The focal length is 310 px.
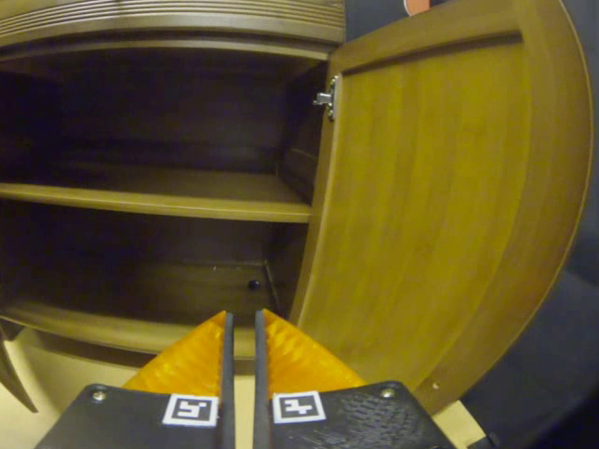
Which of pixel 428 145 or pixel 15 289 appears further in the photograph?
pixel 15 289

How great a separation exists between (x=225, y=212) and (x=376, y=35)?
265 mm

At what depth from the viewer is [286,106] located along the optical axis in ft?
1.929

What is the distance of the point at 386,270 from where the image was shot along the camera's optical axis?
22.3 cm

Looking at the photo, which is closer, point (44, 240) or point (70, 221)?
point (44, 240)

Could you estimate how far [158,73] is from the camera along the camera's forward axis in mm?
492

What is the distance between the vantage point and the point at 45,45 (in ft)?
0.620

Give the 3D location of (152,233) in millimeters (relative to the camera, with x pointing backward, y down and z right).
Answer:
(-668, 33, -362)

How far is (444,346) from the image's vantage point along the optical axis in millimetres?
153

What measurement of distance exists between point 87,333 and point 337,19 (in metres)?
0.648

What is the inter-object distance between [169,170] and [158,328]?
0.344 metres

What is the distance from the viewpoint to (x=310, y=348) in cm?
11.4

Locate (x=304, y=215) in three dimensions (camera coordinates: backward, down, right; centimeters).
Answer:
(-36.6, -1.3, 0.7)

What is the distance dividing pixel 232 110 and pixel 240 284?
45.5 cm

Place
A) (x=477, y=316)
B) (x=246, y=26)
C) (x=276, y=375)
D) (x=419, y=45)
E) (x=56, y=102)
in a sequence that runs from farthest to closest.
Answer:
(x=56, y=102) > (x=246, y=26) > (x=419, y=45) > (x=477, y=316) > (x=276, y=375)

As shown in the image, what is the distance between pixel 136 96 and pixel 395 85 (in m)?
0.550

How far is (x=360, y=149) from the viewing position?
257mm

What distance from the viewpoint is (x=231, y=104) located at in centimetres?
56.6

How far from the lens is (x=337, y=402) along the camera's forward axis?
72mm

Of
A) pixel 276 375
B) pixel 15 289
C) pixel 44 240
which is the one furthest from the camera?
pixel 44 240

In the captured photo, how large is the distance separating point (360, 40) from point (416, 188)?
6.63 inches

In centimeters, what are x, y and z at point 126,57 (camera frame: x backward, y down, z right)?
(-30.3, -27.1, -23.9)

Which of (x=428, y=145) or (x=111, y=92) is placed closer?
(x=428, y=145)
